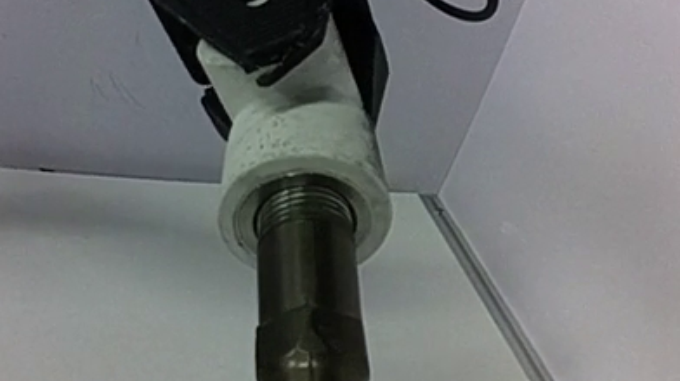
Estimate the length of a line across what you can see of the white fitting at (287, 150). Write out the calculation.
Real size ≈ 3.3 cm
Edge pixels: (224, 160), (375, 138)
Apparent size = √((375 - 224)² + (160 - 138)²) = 153 px
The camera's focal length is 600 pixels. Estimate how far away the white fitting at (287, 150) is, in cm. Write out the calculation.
Distance = focal length · real size / apparent size = 600 · 3.3 / 153 = 12.9 cm
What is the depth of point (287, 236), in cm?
10.9
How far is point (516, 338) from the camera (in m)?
0.680
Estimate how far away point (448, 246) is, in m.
0.796
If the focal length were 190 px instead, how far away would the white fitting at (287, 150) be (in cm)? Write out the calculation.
Distance = focal length · real size / apparent size = 190 · 3.3 / 153 = 4.1 cm
